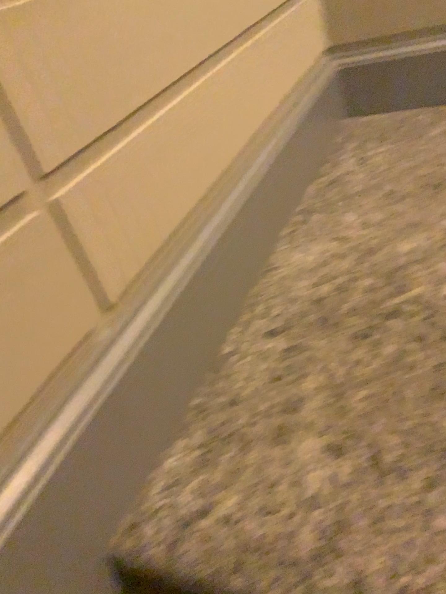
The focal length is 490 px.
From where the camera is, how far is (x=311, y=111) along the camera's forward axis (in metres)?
2.07

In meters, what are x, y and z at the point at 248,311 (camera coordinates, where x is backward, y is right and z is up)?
(-1.48, 0.08, -0.06)

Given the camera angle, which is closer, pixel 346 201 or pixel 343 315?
pixel 343 315

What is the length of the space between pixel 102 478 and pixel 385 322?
789 millimetres

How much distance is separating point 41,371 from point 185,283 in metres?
0.42

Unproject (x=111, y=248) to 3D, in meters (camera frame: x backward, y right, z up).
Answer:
(-1.02, -0.23, 0.09)

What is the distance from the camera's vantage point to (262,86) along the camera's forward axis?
5.56 ft

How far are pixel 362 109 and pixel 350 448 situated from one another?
205 cm

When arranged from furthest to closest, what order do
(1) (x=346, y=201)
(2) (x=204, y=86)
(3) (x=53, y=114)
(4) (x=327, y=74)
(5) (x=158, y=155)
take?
(4) (x=327, y=74) > (1) (x=346, y=201) > (2) (x=204, y=86) > (5) (x=158, y=155) > (3) (x=53, y=114)

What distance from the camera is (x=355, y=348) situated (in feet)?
4.09

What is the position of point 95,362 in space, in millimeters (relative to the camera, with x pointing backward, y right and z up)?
(-1015, -260, -147)

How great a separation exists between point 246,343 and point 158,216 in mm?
441

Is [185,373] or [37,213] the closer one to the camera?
[37,213]

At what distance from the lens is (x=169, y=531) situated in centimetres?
99

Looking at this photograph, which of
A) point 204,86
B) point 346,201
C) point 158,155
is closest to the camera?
point 158,155

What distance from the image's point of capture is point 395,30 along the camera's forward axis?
233 centimetres

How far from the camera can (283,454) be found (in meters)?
1.05

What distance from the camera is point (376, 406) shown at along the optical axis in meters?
1.09

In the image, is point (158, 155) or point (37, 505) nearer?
point (37, 505)

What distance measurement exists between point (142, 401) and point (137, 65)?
729 mm

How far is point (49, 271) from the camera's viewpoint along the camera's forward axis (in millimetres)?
892

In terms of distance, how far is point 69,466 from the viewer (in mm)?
887

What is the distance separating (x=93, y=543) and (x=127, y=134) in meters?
0.83
